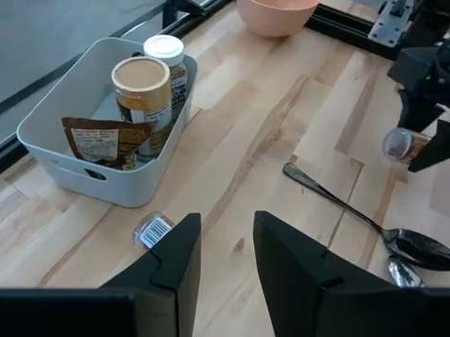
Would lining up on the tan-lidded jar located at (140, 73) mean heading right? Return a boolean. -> False
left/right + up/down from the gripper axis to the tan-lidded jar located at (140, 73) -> Left 0.071 m; up 0.044 m.
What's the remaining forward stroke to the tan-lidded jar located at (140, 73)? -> 0.222 m.
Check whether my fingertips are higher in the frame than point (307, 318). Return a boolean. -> True.
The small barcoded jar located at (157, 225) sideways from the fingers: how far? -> Left 0.052 m.
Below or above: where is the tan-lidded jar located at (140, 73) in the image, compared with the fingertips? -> Above.
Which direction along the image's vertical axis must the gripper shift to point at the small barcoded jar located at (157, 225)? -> Down.
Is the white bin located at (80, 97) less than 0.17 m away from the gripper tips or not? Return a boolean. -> False
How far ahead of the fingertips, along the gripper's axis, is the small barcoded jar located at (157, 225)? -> 0.156 m.
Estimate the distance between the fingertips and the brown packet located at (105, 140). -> 0.205 m.
